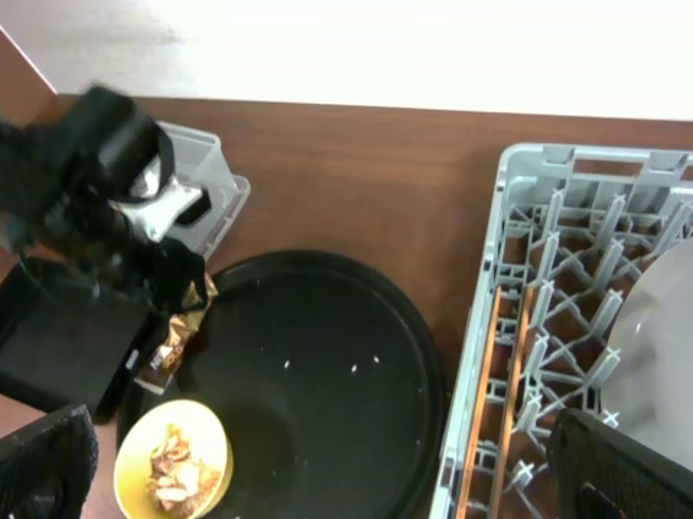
Point 659,353: less than 90 centimeters from camera?
A: No
B: Yes
B: Yes
Give me the range from the camera to point 472,492.
A: 16.5 centimeters
B: 42.1 centimeters
C: 67.2 centimeters
D: 26.3 centimeters
B: 42.1 centimeters
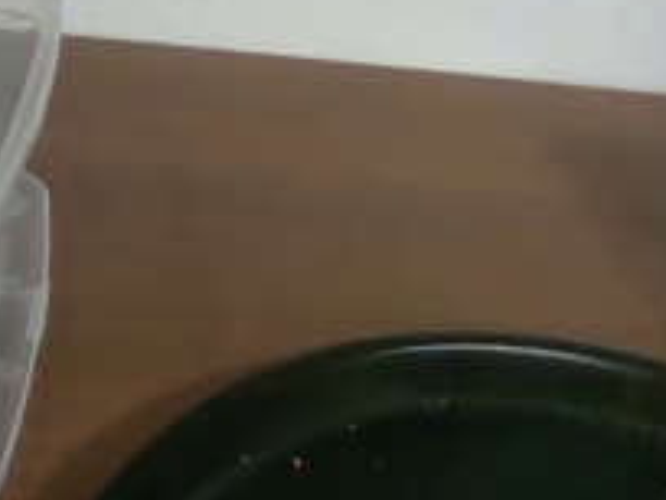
Point 305,318: less than 30 centimeters from camera?
A: No
B: Yes
A: No
Give me the range from the camera to point 128,344.
A: 66.8 centimeters
B: 39.0 centimeters
B: 39.0 centimeters
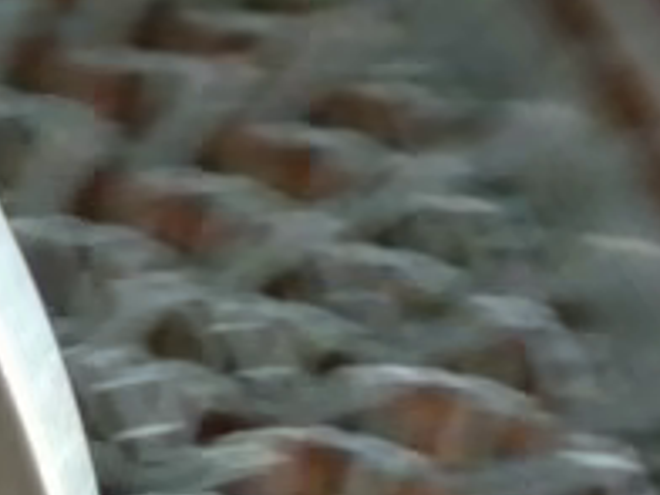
Point 291,244: less than 18 centimeters from camera?
A: No
B: Yes
A: No
Give me the range from the camera to point 516,247.
A: 22.6 centimeters
B: 45.2 centimeters
B: 45.2 centimeters
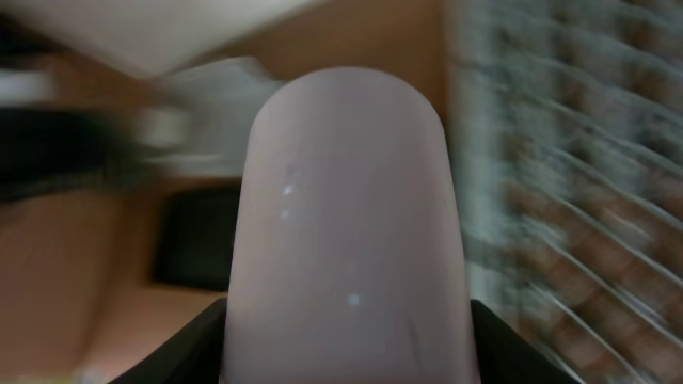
Point 120,290: less than 100 centimeters from camera?
A: No
B: Yes
B: Yes
Give me the range from the camera to point 339,334.
A: 6.7 centimeters
B: 3.2 centimeters
C: 4.6 centimeters
A: 6.7 centimeters
